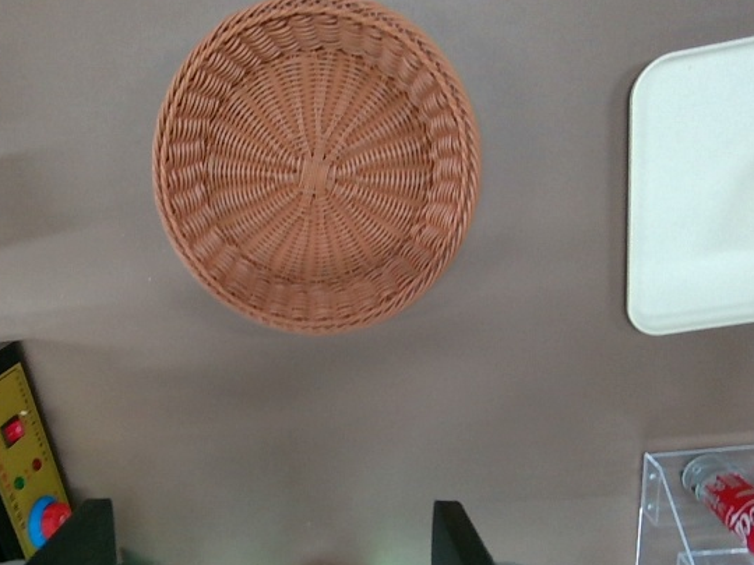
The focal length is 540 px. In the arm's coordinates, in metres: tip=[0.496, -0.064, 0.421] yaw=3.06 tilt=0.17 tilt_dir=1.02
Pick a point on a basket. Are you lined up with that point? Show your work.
Basket: pixel (317, 161)
Spot straight below the gripper: (334, 259)
Gap right in the picture: about -0.016 m
Gap up in the picture: about 0.096 m
Picture right, in the arm's axes = (cos(yaw), sin(yaw)) = (cos(3.06), sin(3.06)) = (-0.997, 0.082)
Picture up, in the arm's axes = (-sin(yaw), cos(yaw)) = (-0.082, -0.997)
Move = gap right * picture right + gap up * picture up = -0.016 * (-0.997, 0.082) + 0.096 * (-0.082, -0.997) = (0.008, -0.097) m
New position = tip + move = (0.496, -0.064) + (0.008, -0.097) = (0.504, -0.161) m
Distance to move = sqrt(0.008^2 + (-0.097)^2) = 0.097 m
Lined up (within 0.02 m)? 0.097 >= 0.02, so no
